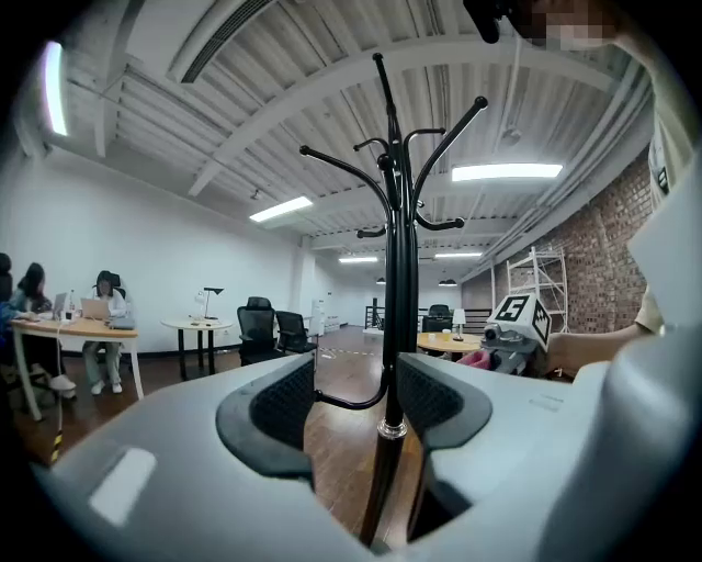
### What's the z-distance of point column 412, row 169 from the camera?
1999 millimeters

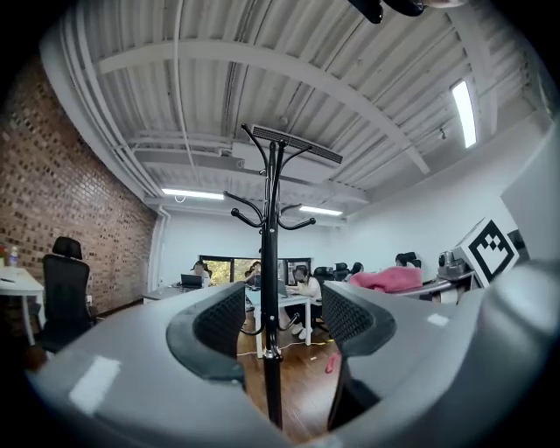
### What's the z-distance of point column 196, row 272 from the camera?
2104 millimeters

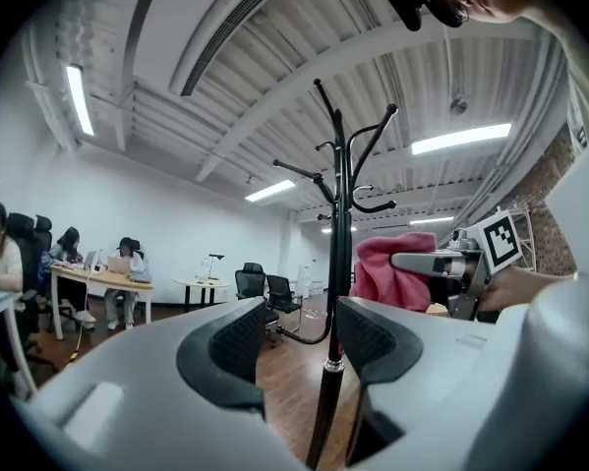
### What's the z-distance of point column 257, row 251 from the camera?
3895 millimeters

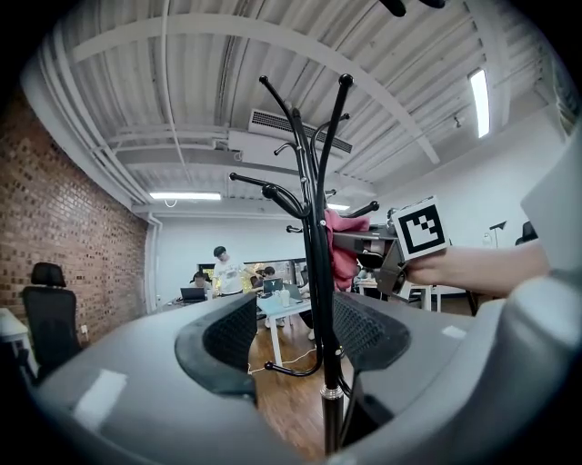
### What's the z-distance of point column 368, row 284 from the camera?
1946 millimeters

